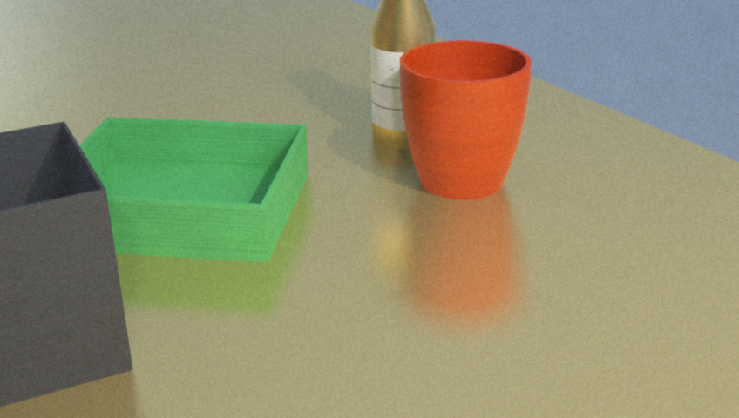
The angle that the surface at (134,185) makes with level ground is 0°.
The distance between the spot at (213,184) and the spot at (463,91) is 181 mm.
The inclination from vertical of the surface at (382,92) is 0°.
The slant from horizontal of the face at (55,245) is 90°.
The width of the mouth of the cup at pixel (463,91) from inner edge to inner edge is 76 mm.
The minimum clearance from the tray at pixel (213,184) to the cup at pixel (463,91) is 66 mm.
